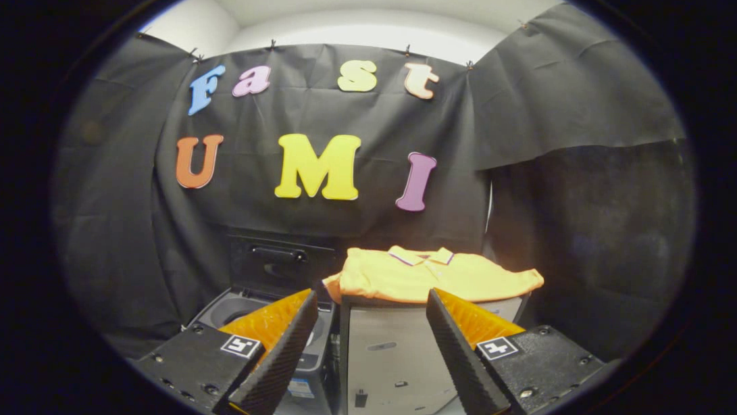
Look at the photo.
If I'm looking through this camera, how far away is the pale cabinet at (392, 360) (cm)? roughly 32.9 centimeters
If I'm looking through this camera, how far away is the folded yellow polo shirt at (433, 276) (cm)? roughly 42.6 centimeters
If I'm looking through this camera, how far away is the point at (220, 307) (cm)? roughly 47.5 centimeters
If I'm looking through this camera, how far away is the point at (296, 189) (cm)? roughly 87.8 centimeters
If I'm looking through this camera, how far away is the point at (436, 293) (cm)? roughly 14.3 centimeters
If I'm looking through this camera, how far away is the point at (265, 78) (cm)? roughly 83.3 centimeters
Compare the depth of the point at (539, 105) and the point at (375, 132); which is closer to the camera? the point at (539, 105)
